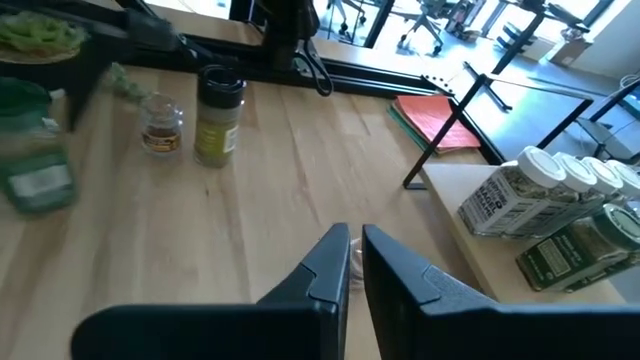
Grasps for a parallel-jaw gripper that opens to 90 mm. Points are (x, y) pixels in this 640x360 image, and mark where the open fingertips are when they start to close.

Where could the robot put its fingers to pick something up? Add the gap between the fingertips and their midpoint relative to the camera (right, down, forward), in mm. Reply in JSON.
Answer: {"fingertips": [[184, 98], [251, 110]], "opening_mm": 66, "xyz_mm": [-109, -79, 333]}

